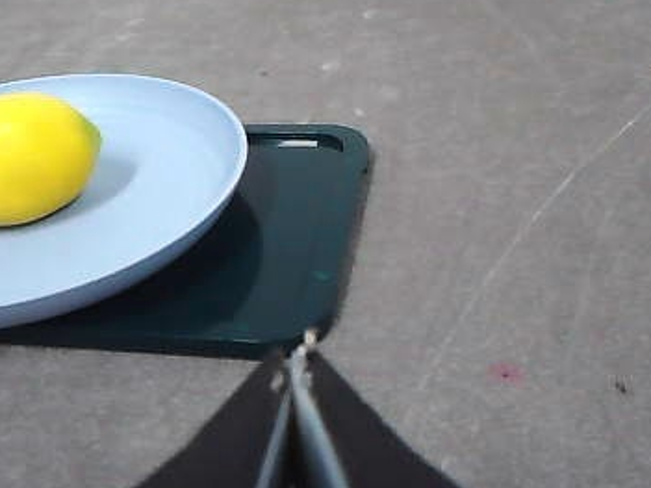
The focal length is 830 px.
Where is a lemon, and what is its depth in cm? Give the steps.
Position in the image: (0, 160)
Edge pixels: (3, 95), (3, 225)
Size in the image = 225 - 95 = 130 px
Physical size: about 5.5 cm
Distance from the camera = focal length * physical size / size in the image = 830 * 5.5 / 130 = 35.1 cm
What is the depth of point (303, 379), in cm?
11.6
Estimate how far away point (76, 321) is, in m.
0.32
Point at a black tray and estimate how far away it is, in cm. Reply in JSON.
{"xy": [260, 281], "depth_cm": 33.2}
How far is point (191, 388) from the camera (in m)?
0.29
